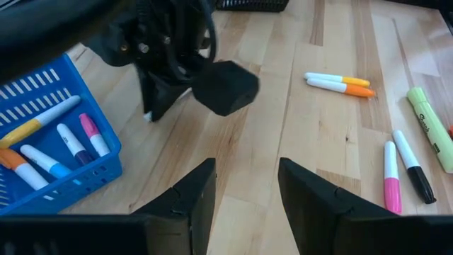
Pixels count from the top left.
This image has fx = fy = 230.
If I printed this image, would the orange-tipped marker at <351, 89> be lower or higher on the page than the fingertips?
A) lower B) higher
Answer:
B) higher
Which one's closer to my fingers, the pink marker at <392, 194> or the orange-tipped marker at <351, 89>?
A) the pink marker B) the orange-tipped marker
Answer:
A) the pink marker
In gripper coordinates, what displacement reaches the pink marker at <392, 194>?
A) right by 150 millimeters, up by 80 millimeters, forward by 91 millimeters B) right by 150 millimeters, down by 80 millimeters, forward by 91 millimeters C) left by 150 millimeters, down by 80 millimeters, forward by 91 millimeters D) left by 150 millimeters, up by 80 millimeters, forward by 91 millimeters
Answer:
B) right by 150 millimeters, down by 80 millimeters, forward by 91 millimeters
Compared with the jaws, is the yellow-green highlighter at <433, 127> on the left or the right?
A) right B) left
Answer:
A) right
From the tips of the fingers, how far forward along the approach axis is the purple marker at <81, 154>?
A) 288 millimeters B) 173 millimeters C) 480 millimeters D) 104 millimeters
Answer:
D) 104 millimeters
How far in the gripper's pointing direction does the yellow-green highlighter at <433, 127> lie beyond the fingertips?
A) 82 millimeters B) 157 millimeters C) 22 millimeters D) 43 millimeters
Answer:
B) 157 millimeters
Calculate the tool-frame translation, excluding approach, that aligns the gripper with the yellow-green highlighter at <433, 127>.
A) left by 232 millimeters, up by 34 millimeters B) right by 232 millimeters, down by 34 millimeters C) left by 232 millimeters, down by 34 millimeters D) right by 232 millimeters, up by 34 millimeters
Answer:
B) right by 232 millimeters, down by 34 millimeters
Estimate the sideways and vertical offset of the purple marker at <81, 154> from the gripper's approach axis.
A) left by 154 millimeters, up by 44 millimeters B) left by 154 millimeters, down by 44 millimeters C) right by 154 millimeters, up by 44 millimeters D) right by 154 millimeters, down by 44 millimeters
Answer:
B) left by 154 millimeters, down by 44 millimeters
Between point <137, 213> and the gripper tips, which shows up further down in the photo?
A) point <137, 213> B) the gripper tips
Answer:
A) point <137, 213>
